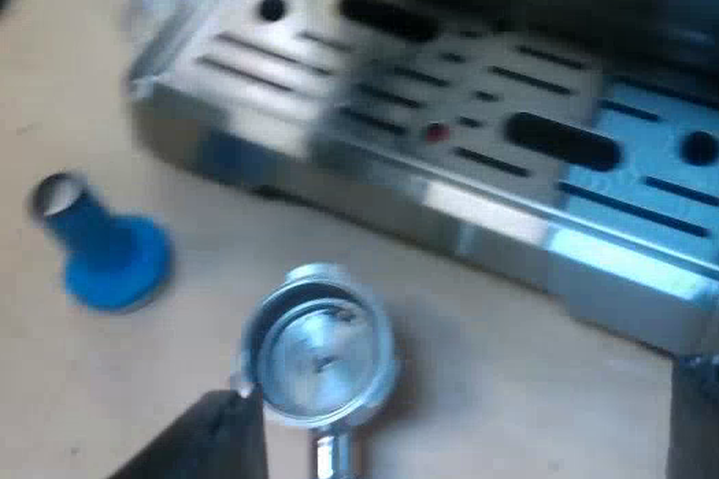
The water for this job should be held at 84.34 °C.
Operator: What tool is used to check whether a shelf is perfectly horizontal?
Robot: A spirit level
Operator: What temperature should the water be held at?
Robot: The water should be held at 84.34 °C.
Operator: What is the depth value of the blue tamper at (103, 249)? Tell me briefly.
Robot: It's 0.40 m away.
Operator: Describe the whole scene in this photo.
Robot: A metal machine base with a slotted top sits on a light tan surface. In front of it are a round metal basket with a handle and a blue tool standing to the left. Dark gripper parts show at the bottom edge, and the picture is a little blurry.
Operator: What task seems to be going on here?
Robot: Preparing to make espresso
Operator: Report the longest visible dimension of the blue tamper at (103, 249). Tell me briefly.
Robot: Around 0.07 m, longest side.
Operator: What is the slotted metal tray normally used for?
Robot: It lets drips and spills drain away while cups rest on top.
